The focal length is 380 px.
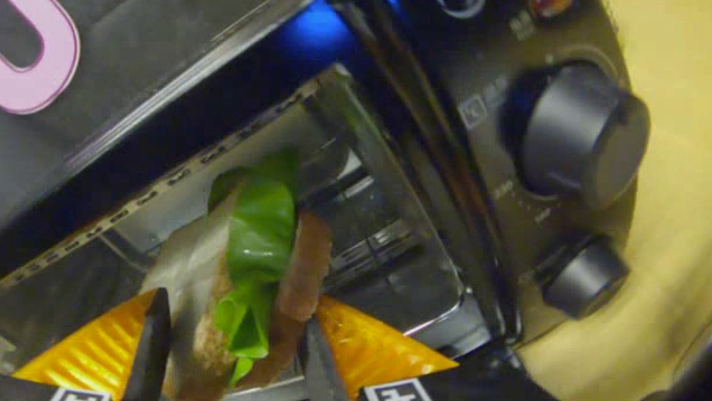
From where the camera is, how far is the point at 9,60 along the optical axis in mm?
402

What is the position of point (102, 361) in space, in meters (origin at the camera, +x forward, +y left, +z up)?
(0.081, 0.063, -0.055)

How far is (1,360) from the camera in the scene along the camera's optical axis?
12.9cm

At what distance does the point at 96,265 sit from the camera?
0.255m

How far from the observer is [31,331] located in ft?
0.529

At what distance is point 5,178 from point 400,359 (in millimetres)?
792

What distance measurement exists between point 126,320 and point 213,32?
0.509 m

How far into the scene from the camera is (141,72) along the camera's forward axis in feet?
1.582

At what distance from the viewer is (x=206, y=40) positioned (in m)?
0.480

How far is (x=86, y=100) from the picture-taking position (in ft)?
1.588

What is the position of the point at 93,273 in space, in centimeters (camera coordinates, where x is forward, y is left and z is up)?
(24.6, 19.6, -7.5)

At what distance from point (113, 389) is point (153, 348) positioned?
26 millimetres

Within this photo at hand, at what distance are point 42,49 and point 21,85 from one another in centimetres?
8.9

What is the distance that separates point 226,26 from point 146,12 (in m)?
0.124

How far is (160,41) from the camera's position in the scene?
1.514ft

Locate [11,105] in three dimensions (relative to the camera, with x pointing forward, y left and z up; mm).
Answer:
(446, 584, 172)

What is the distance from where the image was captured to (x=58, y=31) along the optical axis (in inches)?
15.81
